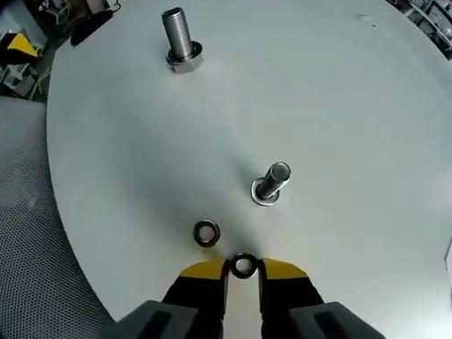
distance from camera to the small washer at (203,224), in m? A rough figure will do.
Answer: 0.13 m.
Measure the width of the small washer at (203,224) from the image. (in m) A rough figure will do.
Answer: 0.02 m.
